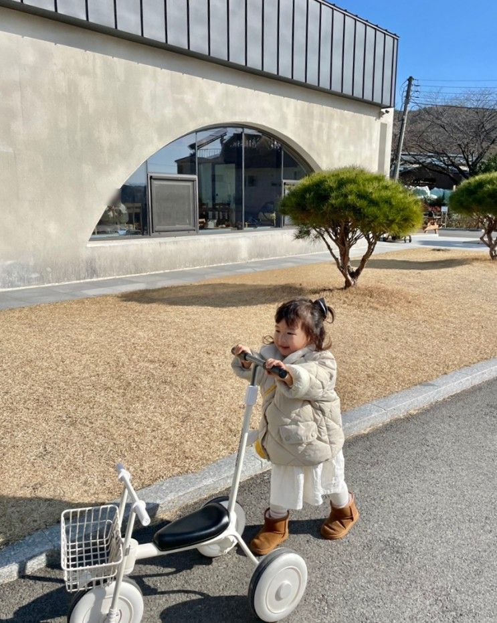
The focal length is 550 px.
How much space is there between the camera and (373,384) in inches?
209

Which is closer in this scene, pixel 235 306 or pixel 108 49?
pixel 235 306

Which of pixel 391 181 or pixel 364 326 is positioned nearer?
pixel 364 326

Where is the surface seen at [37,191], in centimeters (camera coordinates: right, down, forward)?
(-391, -223, 1023)

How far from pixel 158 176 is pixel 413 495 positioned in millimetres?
10688

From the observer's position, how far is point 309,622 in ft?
8.05

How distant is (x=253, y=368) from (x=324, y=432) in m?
0.51

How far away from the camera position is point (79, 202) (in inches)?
430

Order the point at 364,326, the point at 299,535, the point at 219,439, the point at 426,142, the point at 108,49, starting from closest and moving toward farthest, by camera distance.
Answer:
the point at 299,535, the point at 219,439, the point at 364,326, the point at 108,49, the point at 426,142

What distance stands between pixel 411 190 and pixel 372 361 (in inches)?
175

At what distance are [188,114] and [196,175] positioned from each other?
1569 mm

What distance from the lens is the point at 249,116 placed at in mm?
14266

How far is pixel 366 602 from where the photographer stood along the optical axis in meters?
2.56

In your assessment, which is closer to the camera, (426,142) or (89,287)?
(89,287)

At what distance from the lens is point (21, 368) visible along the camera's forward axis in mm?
5211

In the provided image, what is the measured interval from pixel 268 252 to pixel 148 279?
499cm

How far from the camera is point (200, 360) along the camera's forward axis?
5621 millimetres

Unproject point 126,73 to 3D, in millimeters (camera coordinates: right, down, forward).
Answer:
(-2497, -4845, 11266)

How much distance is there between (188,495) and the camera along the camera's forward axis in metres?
3.33

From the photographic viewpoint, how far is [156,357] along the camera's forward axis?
18.4 feet

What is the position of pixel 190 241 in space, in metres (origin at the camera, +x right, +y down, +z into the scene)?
(-1.40, -1.70, 13.40)

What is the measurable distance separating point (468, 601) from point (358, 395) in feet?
8.24

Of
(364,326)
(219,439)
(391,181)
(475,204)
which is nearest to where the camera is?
(219,439)
